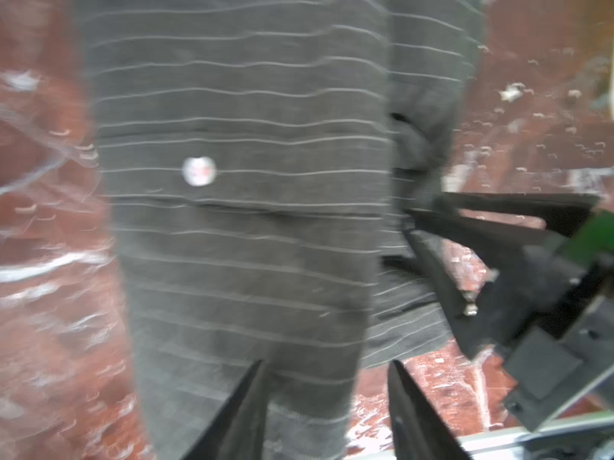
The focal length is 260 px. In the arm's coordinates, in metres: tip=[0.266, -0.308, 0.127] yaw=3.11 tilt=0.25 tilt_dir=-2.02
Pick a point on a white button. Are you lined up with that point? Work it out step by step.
White button: at (198, 171)
Spot straight below the gripper: (310, 258)
Error right in the picture ≈ -0.052 m
Error up in the picture ≈ 0.068 m
Picture right, in the arm's axes = (cos(yaw), sin(yaw)) = (cos(3.11), sin(3.11)) = (-1.000, 0.032)
Picture up, in the arm's axes = (-sin(yaw), cos(yaw)) = (-0.032, -1.000)
Move = error right × picture right + error up × picture up = -0.052 × (-1.000, 0.032) + 0.068 × (-0.032, -1.000) = (0.050, -0.070) m
New position = tip + move = (0.266, -0.308) + (0.050, -0.070) = (0.316, -0.378) m
Distance to move = √(0.050² + (-0.070)²) = 0.086 m
Lined up (within 0.02 m)? 0.086 ≥ 0.02, so no
